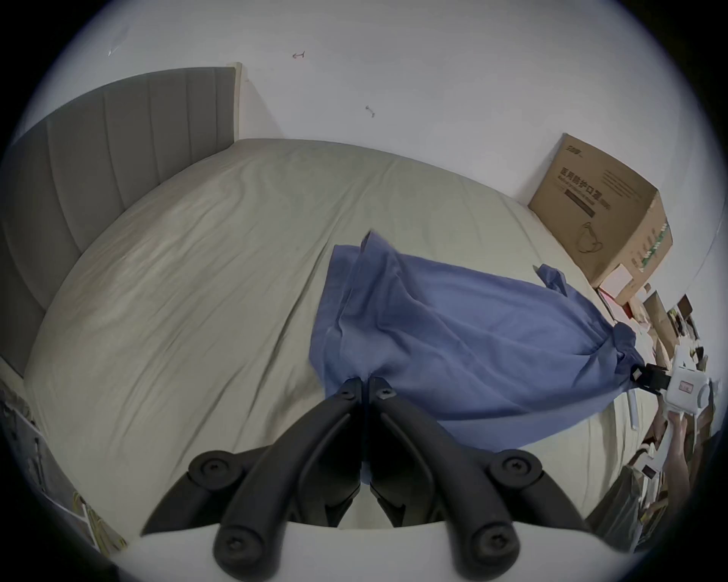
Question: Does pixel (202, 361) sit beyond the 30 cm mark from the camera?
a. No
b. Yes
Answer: a.

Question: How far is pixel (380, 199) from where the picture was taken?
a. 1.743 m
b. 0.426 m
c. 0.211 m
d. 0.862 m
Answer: b.

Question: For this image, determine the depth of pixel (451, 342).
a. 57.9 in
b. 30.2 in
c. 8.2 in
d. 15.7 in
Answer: c.

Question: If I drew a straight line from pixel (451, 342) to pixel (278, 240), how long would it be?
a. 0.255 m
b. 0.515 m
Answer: a.

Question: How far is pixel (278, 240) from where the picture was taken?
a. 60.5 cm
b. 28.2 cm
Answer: b.

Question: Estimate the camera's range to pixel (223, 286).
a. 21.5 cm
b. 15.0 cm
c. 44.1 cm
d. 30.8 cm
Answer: a.

